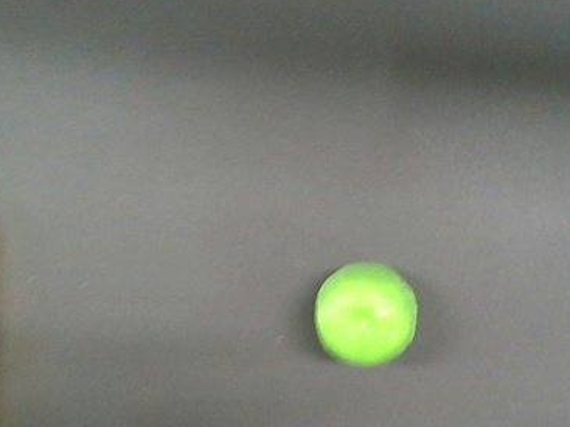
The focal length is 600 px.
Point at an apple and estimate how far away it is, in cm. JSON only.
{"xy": [365, 311], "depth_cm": 41.0}
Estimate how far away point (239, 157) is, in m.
0.464
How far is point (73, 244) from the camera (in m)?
0.475
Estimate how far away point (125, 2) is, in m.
0.451
